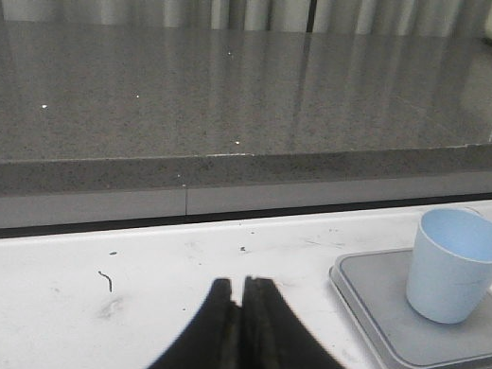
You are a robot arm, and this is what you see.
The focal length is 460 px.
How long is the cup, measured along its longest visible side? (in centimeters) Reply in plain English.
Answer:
Roughly 10.1 cm at its longest.
